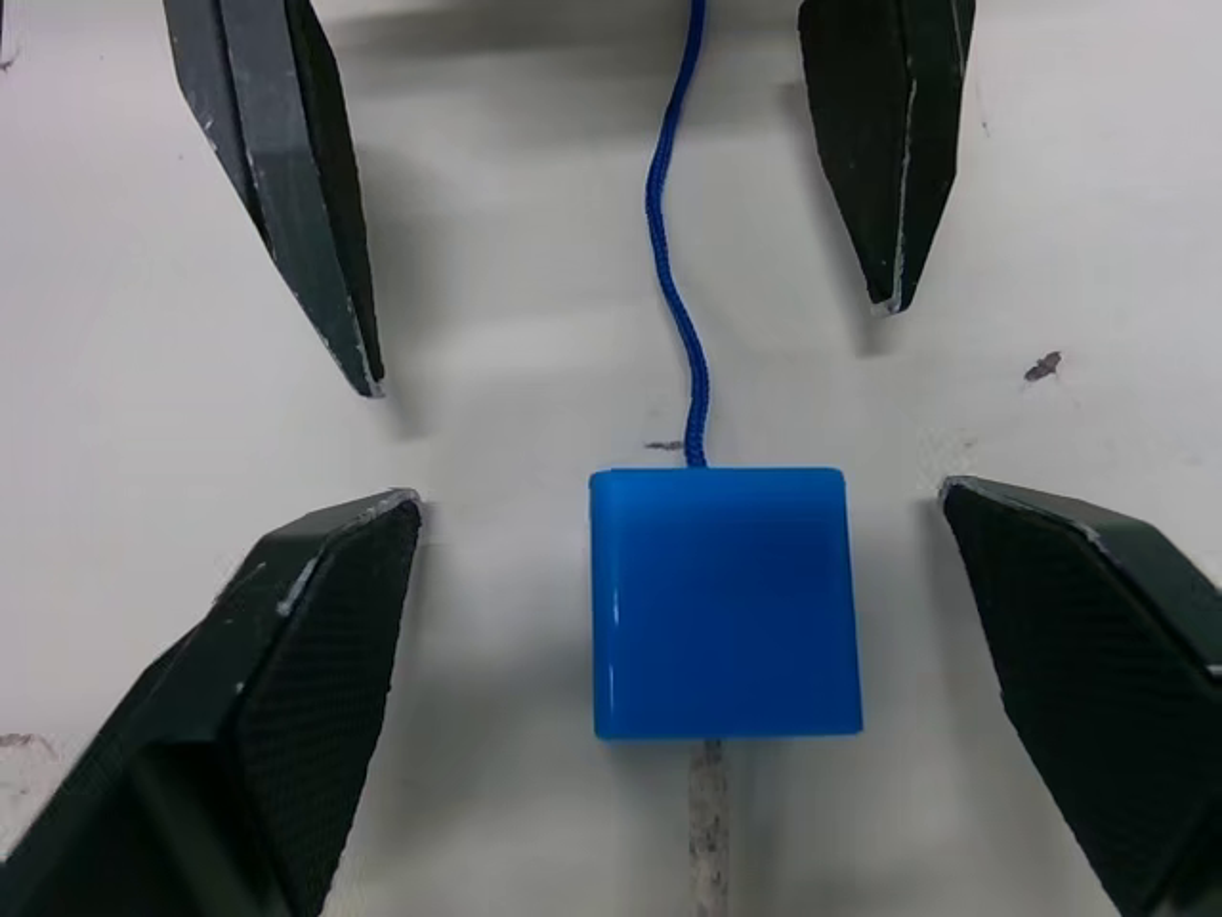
1. gripper aperture needed for the small blue plastic cube block? Use a full sentence.
The real width of the small blue plastic cube block is roughly 2.9 centimetres.
